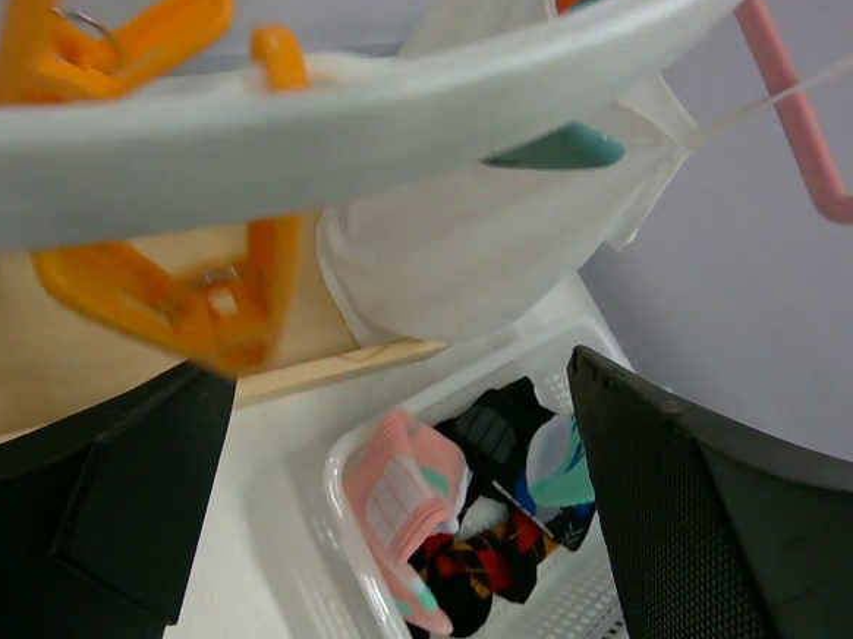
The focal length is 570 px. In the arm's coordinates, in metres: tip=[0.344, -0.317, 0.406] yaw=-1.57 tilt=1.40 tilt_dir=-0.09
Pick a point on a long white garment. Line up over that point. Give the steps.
Long white garment: pixel (444, 258)
Where the gripper would land: (184, 522)
Gap right in the picture: about 0.139 m
Gap up in the picture: about 0.180 m
Picture right, in the arm's axes = (cos(yaw), sin(yaw)) = (cos(-1.57), sin(-1.57)) = (0.001, -1.000)
Picture up, in the arm's axes = (-sin(yaw), cos(yaw)) = (1.000, 0.001)
Move = gap right * picture right + gap up * picture up = 0.139 * (0.001, -1.000) + 0.180 * (1.000, 0.001) = (0.180, -0.139) m
New position = tip + move = (0.344, -0.317) + (0.180, -0.139) = (0.524, -0.456) m
Length of the move = sqrt(0.180^2 + (-0.139)^2) = 0.227 m
Already lined up (within 0.02 m)? 0.227 >= 0.02, so no
